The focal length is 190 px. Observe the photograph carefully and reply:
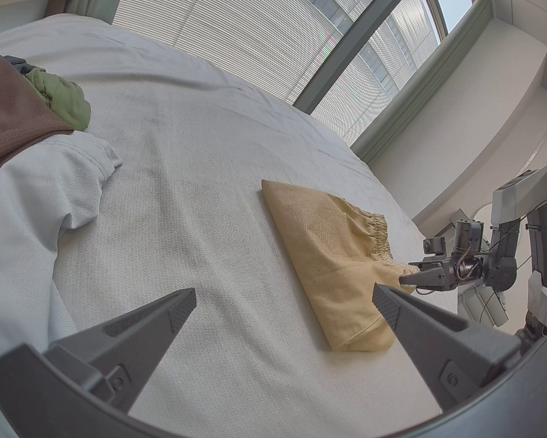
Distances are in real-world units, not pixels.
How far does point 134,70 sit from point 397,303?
21.96 inches

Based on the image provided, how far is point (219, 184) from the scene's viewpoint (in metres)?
0.249

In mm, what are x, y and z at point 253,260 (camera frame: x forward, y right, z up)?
(208, -22, -46)

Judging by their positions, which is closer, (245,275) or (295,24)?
(245,275)

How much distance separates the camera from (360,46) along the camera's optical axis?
35.95 inches

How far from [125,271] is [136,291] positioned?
1.8cm

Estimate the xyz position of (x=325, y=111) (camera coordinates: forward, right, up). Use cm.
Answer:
(135.7, 42.4, 86.5)

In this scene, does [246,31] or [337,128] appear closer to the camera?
[246,31]

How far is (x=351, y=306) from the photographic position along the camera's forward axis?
181 millimetres

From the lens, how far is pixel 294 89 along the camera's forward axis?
1.180 m

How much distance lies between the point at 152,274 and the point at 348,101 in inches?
67.69

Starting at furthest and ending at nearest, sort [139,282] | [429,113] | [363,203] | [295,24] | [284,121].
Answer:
[429,113]
[295,24]
[284,121]
[363,203]
[139,282]

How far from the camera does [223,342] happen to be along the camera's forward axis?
0.139 m

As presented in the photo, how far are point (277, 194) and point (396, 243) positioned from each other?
429 mm

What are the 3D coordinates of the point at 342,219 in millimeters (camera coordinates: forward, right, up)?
(300, 112, -2)

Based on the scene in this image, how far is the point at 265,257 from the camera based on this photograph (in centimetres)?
22.0

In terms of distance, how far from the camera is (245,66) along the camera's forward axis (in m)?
0.932

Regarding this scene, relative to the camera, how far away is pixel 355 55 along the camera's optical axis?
3.157 ft

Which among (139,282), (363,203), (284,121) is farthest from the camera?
(284,121)

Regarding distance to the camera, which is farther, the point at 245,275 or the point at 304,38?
the point at 304,38

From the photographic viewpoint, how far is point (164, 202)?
0.184 metres

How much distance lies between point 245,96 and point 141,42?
466 mm

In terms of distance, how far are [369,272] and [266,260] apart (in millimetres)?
130
